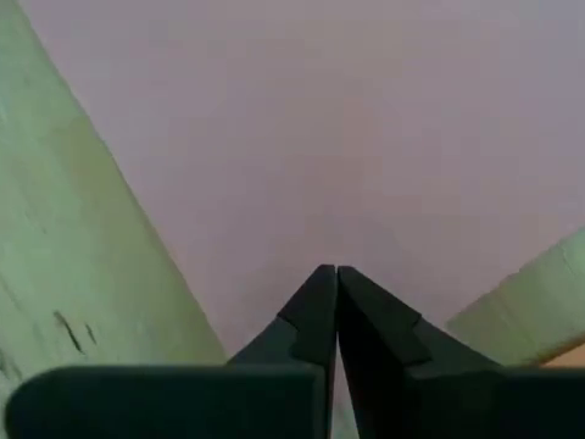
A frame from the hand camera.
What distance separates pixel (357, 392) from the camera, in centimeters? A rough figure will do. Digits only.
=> 8
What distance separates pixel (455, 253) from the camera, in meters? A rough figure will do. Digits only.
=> 0.11
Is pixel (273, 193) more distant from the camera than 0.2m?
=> No.
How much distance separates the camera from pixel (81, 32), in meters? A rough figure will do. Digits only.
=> 0.13
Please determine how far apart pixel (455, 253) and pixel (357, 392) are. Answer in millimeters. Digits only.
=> 53
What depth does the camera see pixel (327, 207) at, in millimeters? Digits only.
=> 118
